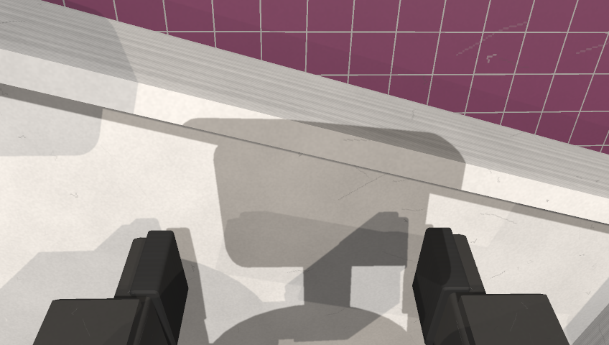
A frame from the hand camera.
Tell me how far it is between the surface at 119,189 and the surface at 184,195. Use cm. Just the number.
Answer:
1.7
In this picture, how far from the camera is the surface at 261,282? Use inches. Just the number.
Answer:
5.9
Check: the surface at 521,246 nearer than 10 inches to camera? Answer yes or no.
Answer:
yes
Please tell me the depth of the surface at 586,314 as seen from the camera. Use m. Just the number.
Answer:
0.169
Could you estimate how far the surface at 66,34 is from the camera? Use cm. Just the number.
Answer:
9.2
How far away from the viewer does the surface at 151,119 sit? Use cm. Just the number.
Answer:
11.6
